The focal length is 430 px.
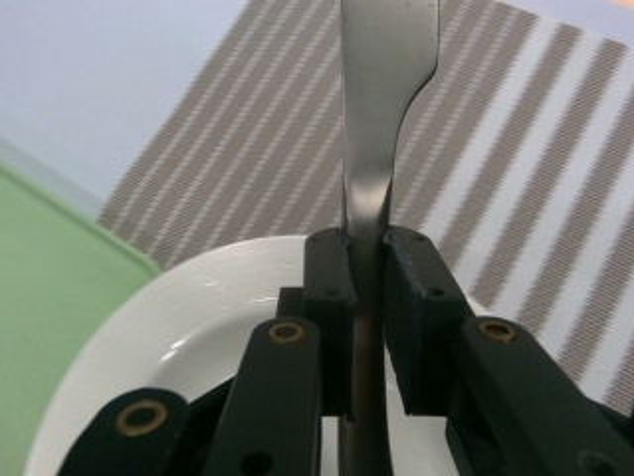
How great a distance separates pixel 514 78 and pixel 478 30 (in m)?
0.03

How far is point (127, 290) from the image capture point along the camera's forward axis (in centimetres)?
22.1

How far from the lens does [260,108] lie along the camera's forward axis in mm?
235

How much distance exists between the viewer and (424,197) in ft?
0.69

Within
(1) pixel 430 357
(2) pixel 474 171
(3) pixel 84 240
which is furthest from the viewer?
(3) pixel 84 240

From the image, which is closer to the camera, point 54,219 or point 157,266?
point 157,266

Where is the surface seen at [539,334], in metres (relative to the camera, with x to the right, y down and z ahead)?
(0.098, 0.042, 0.187)

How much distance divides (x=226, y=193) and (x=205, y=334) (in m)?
0.08

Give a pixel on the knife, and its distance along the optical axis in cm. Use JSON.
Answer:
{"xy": [381, 90], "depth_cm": 9.4}

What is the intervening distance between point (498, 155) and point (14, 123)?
276 millimetres

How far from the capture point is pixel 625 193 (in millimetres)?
195

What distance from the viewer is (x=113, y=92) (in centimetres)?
25.4

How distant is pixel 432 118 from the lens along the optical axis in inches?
8.59

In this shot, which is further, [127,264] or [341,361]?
[127,264]

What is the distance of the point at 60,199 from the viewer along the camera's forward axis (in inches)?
9.15

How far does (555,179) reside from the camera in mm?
201

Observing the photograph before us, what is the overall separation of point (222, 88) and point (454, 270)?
159 millimetres

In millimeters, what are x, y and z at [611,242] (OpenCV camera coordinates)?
(133, 2, 191)
